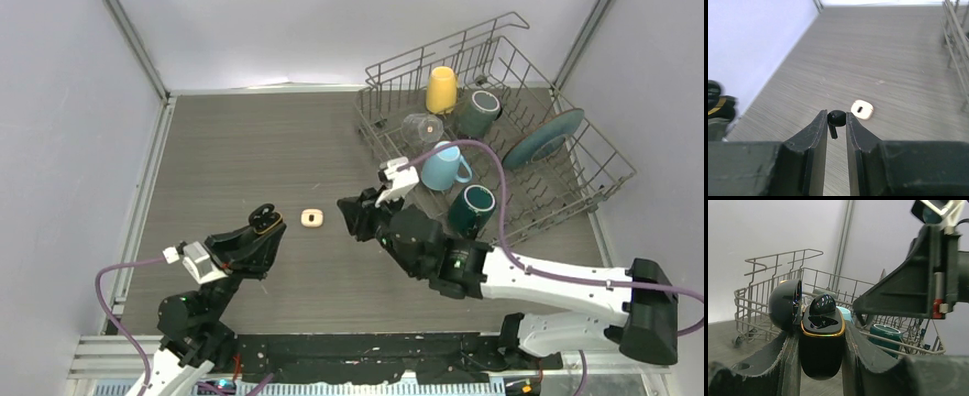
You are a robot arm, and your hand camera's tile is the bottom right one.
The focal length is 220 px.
sensor-to-open black charging case at (821, 358) distance (metres) ... 0.120
the point at (835, 281) z distance from camera (metres) ... 1.095
nearer item, the point at (849, 221) vs the point at (950, 316) ... point at (950, 316)
the point at (844, 201) camera depth (metres) ... 0.982
distance from the open black charging case at (821, 358) to the point at (919, 301) (metres) ... 0.157
3D dist the point at (849, 221) to the point at (950, 316) (metres) ... 0.578
spatial distance the point at (935, 317) to the point at (844, 201) (metres) ... 0.874
